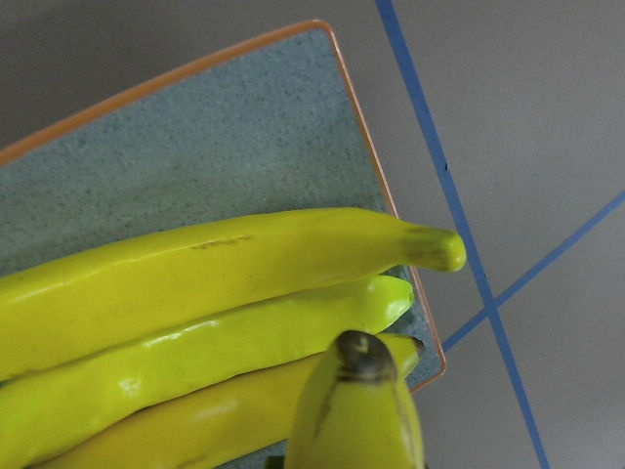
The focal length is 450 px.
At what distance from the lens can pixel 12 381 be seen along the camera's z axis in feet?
0.561

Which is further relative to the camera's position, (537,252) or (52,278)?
(537,252)

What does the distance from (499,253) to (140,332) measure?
0.282m

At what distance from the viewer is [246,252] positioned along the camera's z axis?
190 millimetres

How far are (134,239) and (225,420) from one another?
89mm

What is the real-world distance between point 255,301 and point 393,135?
5.74 inches

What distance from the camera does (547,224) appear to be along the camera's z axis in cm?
37.5

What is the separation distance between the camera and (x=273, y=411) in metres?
0.208

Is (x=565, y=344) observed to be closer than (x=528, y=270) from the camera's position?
No

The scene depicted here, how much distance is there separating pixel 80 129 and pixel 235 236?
7.0 cm

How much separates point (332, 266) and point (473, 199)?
18.0cm

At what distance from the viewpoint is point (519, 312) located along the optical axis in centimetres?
39.2

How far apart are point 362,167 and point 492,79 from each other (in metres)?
0.154

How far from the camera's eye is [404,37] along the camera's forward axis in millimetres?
270

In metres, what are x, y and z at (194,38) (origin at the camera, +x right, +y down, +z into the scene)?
(-0.057, -0.096, 0.220)

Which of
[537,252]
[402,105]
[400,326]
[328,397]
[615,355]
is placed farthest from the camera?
[615,355]

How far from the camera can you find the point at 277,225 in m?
0.196

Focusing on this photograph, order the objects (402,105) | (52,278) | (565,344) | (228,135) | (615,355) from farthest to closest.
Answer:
(615,355), (565,344), (402,105), (228,135), (52,278)

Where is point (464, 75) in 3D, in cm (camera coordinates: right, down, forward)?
(9.9, -10.5, 29.6)

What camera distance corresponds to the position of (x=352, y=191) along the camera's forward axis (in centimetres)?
22.0

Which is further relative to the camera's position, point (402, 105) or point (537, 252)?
point (537, 252)

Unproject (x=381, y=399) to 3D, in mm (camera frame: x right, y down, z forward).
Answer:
(20, 48, 135)

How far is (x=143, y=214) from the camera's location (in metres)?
0.191
